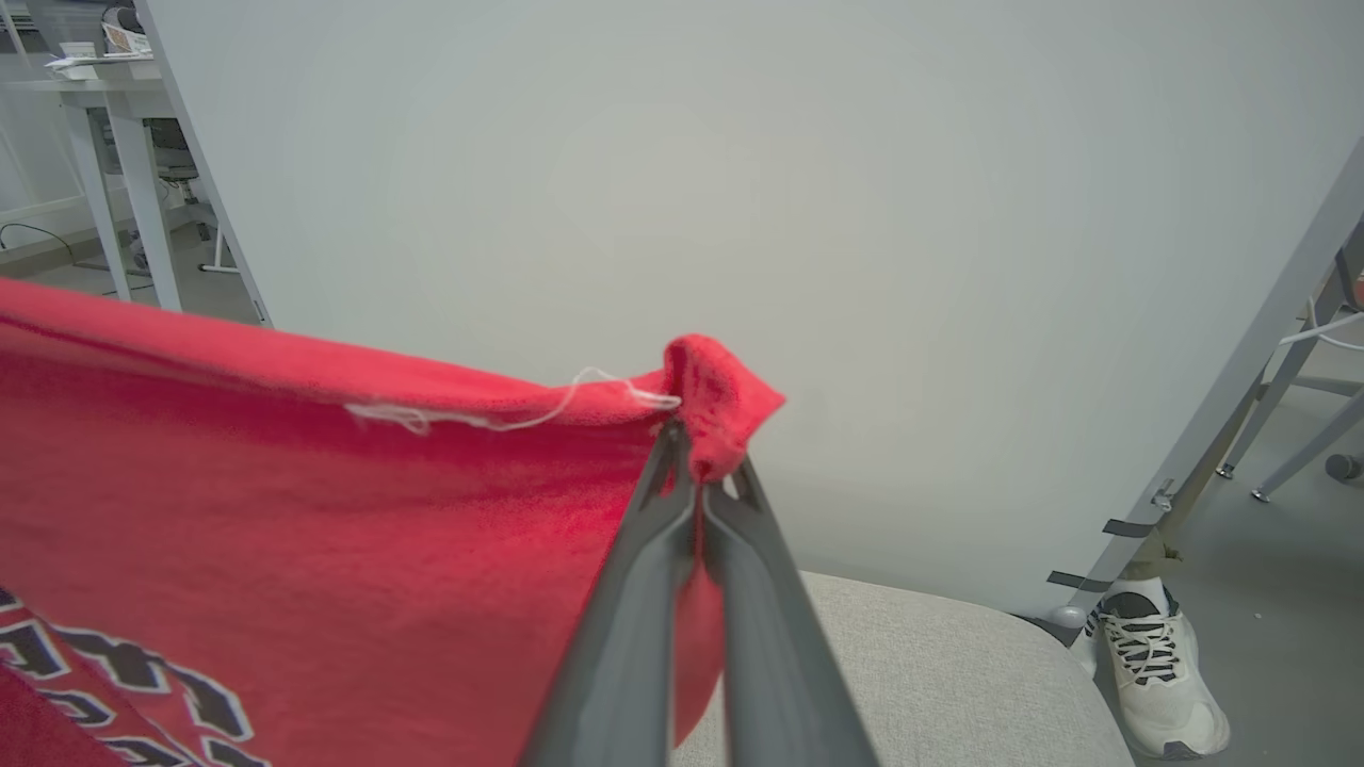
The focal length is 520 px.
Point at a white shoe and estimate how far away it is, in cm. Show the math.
Pixel: (1156, 672)
Endpoints: (1116, 684), (1198, 657)
Apparent size = √((1198 - 1116)² + (684 - 657)²) = 86 px
Real size ≈ 12.0 cm
Distance from the camera = focal length · real size / apparent size = 520 · 12.0 / 86 = 72.6 cm
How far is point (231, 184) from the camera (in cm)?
69.3
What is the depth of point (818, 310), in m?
0.52
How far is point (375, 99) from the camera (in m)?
0.56
